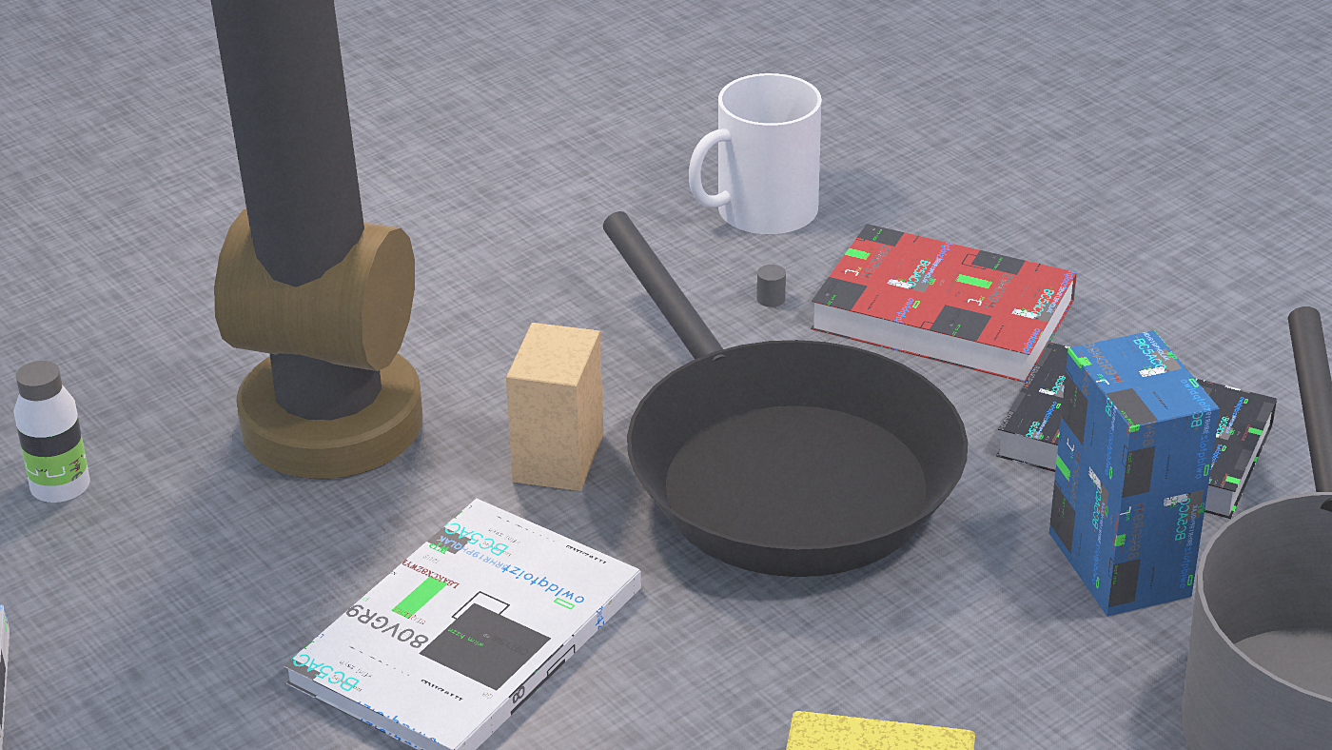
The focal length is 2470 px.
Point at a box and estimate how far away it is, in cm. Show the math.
Location: (555, 406)
Opposite edges: (552, 325), (557, 487)
Size in pixels = sqrt((557 - 552)^2 + (487 - 325)^2) = 162 px
True size ≈ 11.6 cm
Distance = focal length * true size / size in pixels = 2470 * 11.6 / 162 = 176.9 cm
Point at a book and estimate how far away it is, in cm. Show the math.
Location: (945, 302)
Opposite edges: (831, 273), (1057, 329)
Size in pixels = sqrt((1057 - 831)^2 + (329 - 273)^2) = 233 px
True size ≈ 18.1 cm
Distance = focal length * true size / size in pixels = 2470 * 18.1 / 233 = 191.9 cm
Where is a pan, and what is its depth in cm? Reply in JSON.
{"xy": [787, 443], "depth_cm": 180.6}
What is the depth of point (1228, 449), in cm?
175.9
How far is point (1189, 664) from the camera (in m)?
1.538
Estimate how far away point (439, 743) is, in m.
1.546
